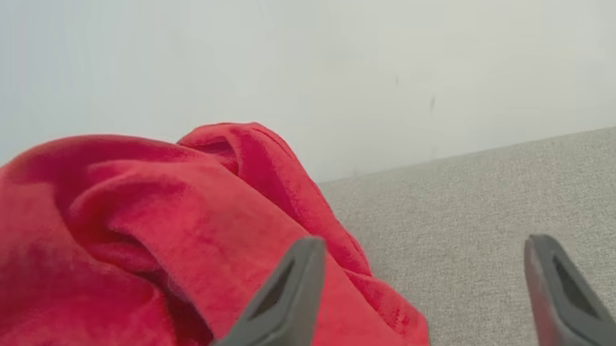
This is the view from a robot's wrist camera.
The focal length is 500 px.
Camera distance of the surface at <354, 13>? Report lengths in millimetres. 534 mm
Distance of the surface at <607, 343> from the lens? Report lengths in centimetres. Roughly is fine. 7 cm
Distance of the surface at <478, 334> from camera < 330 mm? yes
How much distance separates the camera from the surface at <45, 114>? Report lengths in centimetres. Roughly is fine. 73 cm
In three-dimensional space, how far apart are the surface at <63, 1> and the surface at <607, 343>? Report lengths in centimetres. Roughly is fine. 69 cm
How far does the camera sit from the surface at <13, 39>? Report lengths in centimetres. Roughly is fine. 69 cm
